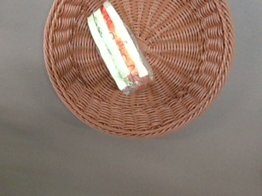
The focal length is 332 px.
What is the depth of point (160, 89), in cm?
57.5
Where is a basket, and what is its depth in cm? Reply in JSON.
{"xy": [192, 95], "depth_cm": 55.4}
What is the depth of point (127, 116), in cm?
57.7
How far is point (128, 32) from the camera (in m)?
0.482
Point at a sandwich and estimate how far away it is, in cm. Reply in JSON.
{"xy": [119, 48], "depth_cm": 47.4}
